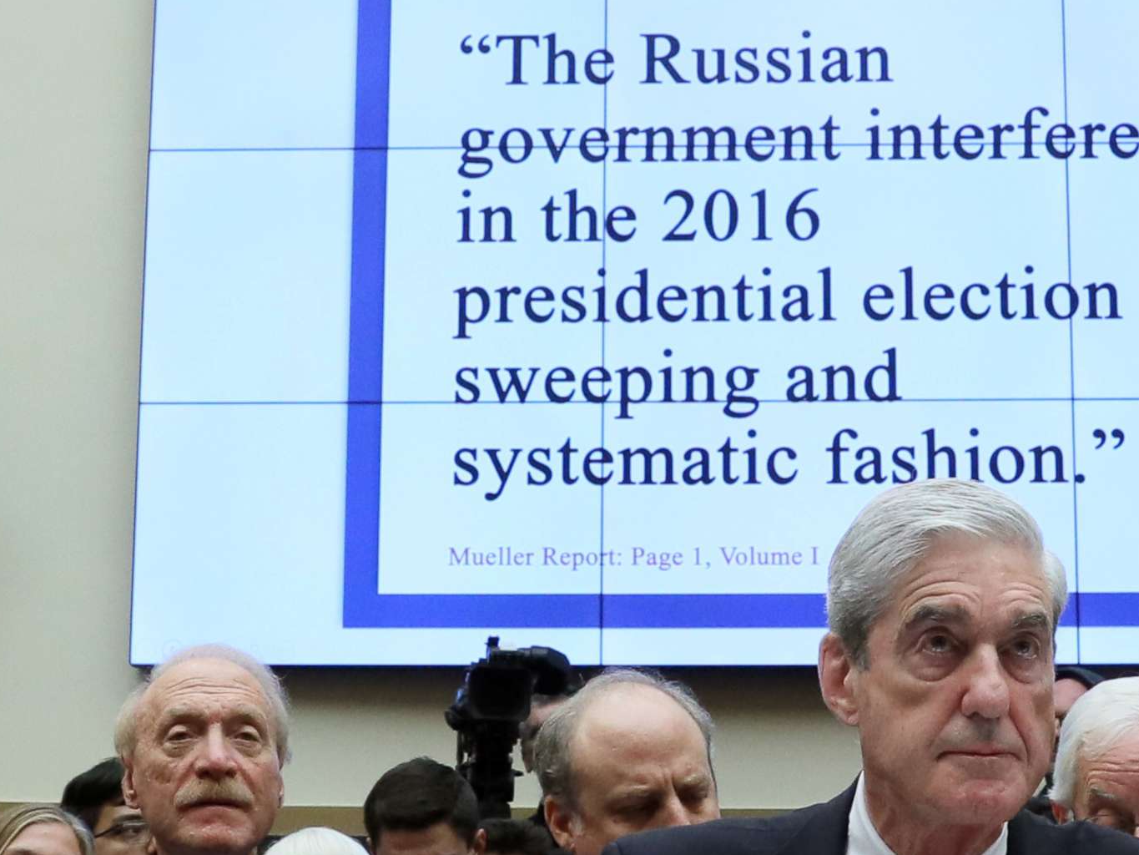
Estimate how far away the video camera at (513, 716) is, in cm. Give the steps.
Edge pixels: (568, 659), (481, 818)
Physical size ≈ 36.5 cm
Size in the image = √((568 - 481)² + (818 - 659)²) = 181 px
Focal length ≈ 2150 px
Distance = focal length × physical size / size in the image = 2150 × 36.5 / 181 = 433.6 cm
